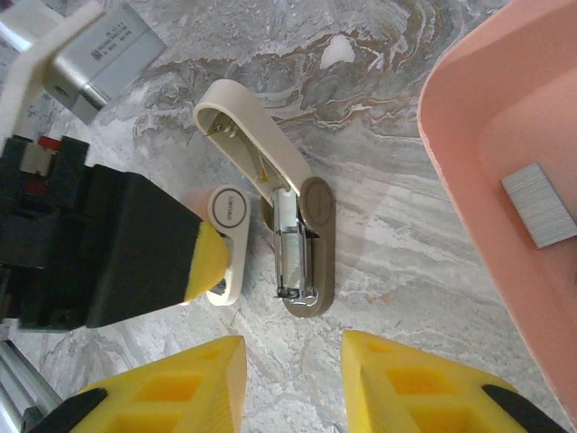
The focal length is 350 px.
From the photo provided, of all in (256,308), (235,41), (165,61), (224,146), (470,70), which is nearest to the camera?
(470,70)

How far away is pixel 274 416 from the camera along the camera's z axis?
18.0 centimetres

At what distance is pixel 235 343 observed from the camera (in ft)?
0.274

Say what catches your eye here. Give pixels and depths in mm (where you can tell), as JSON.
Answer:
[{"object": "pink tray", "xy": [470, 134], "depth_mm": 128}, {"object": "stapler", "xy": [226, 236]}]

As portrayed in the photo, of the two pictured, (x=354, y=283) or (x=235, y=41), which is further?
(x=235, y=41)

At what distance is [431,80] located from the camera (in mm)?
104

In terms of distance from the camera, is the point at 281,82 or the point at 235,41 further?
the point at 235,41

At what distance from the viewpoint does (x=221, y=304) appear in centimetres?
20.1

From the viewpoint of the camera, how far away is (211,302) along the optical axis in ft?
0.738

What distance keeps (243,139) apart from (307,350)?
0.345 feet

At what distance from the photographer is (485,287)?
12.7 centimetres

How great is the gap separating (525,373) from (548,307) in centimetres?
3.1

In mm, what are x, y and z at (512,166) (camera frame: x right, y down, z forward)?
(79, -18, 124)

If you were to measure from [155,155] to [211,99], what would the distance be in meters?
0.186

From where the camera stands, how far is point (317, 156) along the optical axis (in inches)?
7.27

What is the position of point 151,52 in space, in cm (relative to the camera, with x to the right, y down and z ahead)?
(-5.9, -6.9, 14.8)

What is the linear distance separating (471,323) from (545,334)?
44 mm

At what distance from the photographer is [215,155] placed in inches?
9.52
